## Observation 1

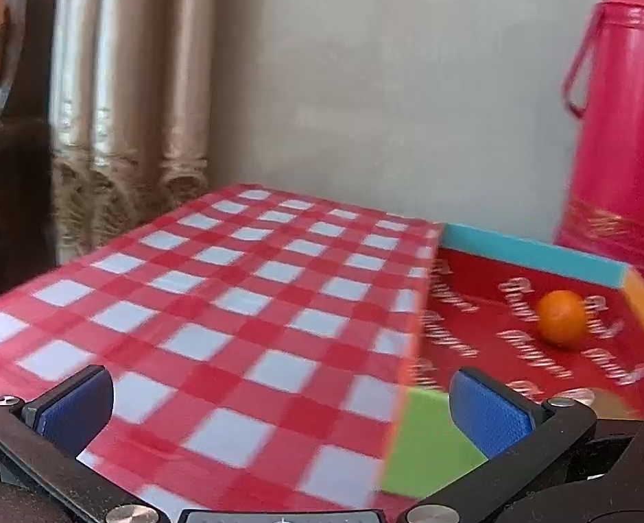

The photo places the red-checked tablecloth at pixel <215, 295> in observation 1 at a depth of 14 inches.
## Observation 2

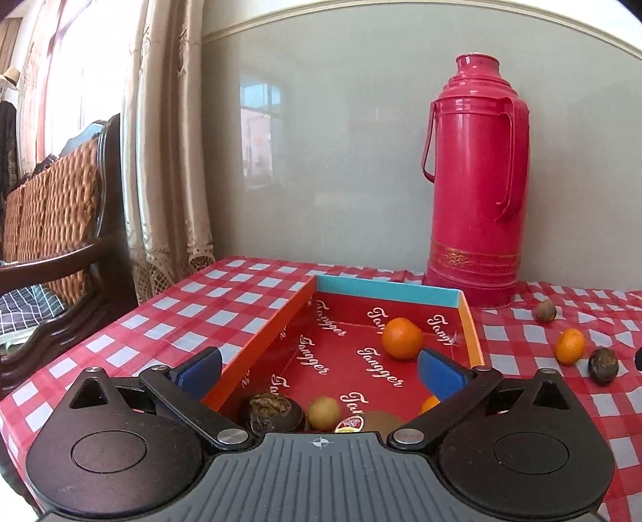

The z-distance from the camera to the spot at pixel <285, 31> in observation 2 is 18 inches.
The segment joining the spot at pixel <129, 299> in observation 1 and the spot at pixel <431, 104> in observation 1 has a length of 17 inches.
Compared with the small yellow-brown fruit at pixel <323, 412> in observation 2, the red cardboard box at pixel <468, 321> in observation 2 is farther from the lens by 2 inches.
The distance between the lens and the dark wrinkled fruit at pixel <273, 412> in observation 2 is 7 inches.
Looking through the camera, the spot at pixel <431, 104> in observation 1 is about 24 inches away.
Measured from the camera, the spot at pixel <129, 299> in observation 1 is 13 inches away.
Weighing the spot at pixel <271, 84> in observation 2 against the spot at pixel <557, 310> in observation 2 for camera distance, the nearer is the spot at pixel <557, 310> in observation 2.
